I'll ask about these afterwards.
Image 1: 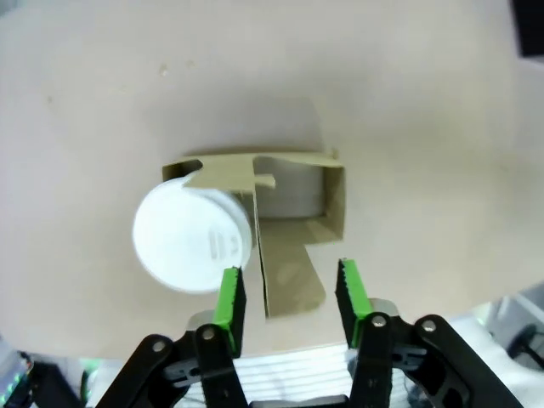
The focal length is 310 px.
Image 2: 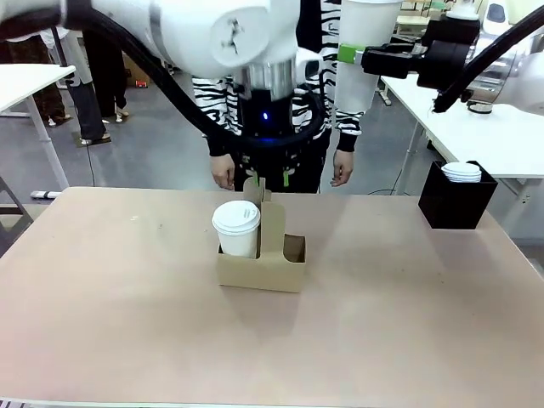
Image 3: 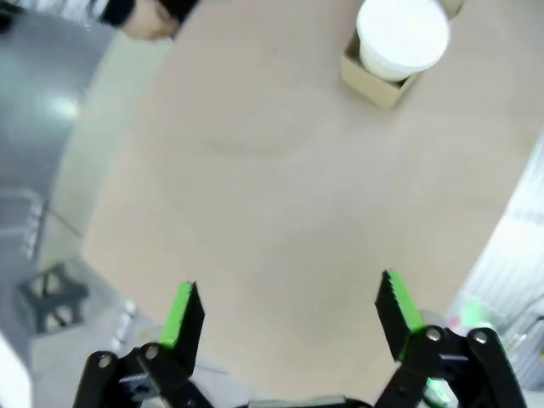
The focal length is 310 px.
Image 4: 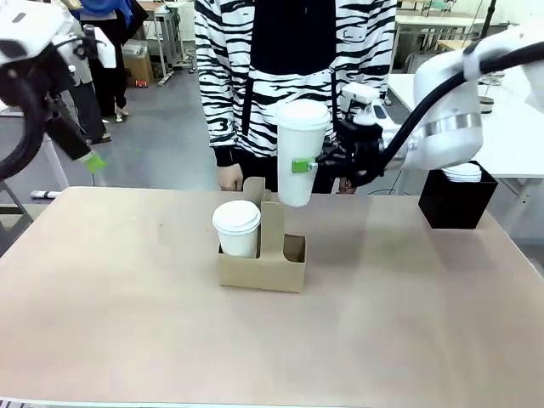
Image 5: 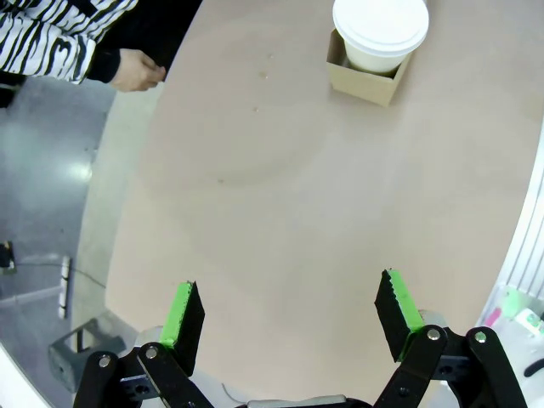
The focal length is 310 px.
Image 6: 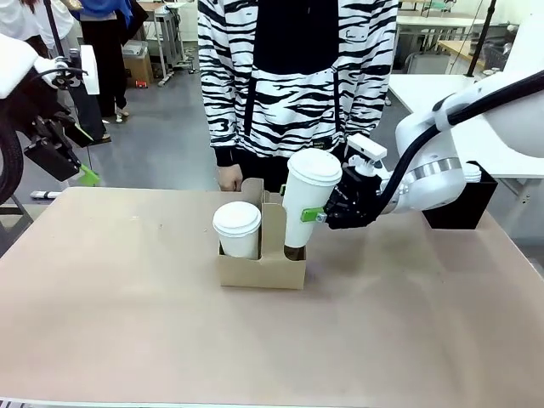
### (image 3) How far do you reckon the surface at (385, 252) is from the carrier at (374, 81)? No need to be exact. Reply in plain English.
Best guess: 235 mm.

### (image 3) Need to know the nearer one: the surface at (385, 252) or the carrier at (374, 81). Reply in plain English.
That would be the carrier at (374, 81).

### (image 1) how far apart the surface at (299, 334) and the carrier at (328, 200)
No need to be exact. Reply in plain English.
About 217 mm apart.

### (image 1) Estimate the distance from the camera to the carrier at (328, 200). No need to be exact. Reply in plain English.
The depth is 384 mm.

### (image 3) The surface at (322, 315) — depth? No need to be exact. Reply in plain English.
446 mm from the camera.

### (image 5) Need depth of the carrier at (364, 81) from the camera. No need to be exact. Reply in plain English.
338 mm or so.

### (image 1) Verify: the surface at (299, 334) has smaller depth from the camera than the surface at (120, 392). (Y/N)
N

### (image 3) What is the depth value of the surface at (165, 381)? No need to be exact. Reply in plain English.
78 mm from the camera.

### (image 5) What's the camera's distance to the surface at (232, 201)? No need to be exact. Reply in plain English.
458 mm or so.

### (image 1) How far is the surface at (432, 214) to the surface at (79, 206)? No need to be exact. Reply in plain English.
They're about 501 mm apart.

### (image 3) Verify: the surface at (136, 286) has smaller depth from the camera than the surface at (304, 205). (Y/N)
N

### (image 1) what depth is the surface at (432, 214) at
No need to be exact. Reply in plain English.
Estimated at 404 mm.

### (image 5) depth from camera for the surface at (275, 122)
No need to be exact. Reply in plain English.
Somewhere near 437 mm.

